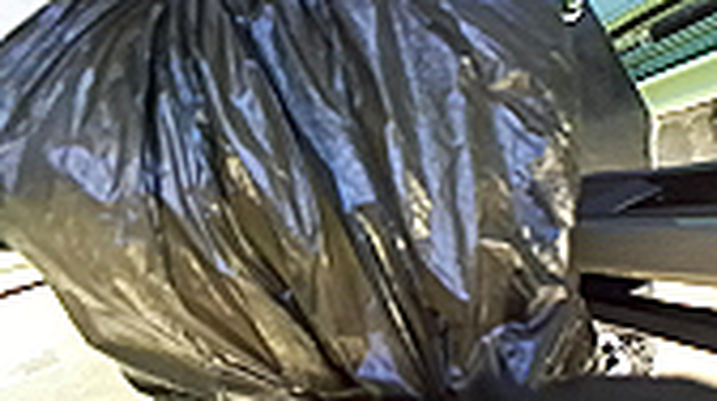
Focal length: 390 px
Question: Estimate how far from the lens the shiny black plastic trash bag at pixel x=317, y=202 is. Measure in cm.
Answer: 12.6 centimetres

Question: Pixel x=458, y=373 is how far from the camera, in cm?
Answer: 12.6 centimetres

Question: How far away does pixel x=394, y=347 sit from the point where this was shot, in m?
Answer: 0.124 metres

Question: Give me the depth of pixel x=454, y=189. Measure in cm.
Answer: 12.2 centimetres

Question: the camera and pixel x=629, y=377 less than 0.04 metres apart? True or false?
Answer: false

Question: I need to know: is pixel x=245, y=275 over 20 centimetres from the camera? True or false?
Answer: false

